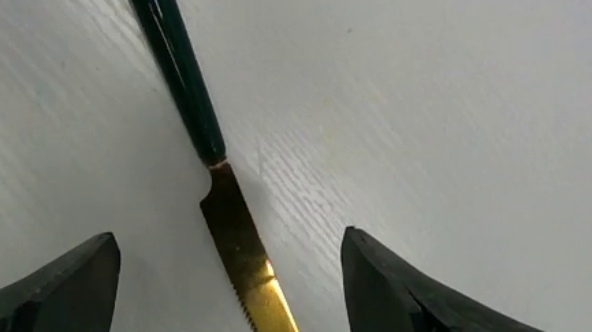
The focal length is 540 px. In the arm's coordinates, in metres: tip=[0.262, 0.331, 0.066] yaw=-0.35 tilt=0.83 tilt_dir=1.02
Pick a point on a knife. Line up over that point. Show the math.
Knife: at (205, 135)
Where the gripper would land: (211, 222)
Error right in the image ≈ -0.002 m
Error up in the image ≈ 0.029 m
Image right, in the arm's axes = (cos(yaw), sin(yaw)) = (cos(-0.35), sin(-0.35)) = (0.939, -0.343)
Image up, in the arm's axes = (-sin(yaw), cos(yaw)) = (0.343, 0.939)
Move = error right · image right + error up · image up = -0.002 · (0.939, -0.343) + 0.029 · (0.343, 0.939) = (0.008, 0.028) m
Target = tip + move = (0.262, 0.331) + (0.008, 0.028) = (0.270, 0.359) m
Distance to move = √(0.008² + 0.028²) = 0.029 m
Already lined up (within 0.02 m)? 0.029 ≥ 0.02, so no
